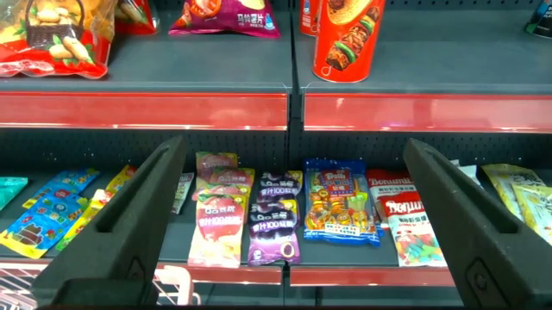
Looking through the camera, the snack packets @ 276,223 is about 63.4cm away.
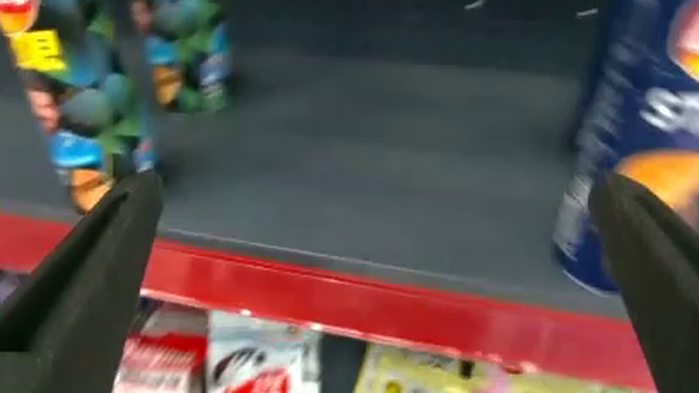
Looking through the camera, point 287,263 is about 35.8cm away.
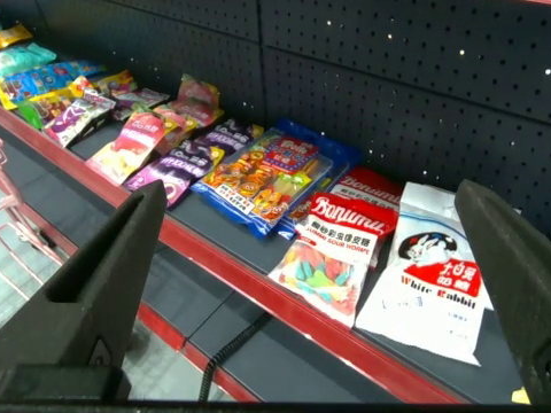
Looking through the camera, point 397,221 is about 52.2cm away.
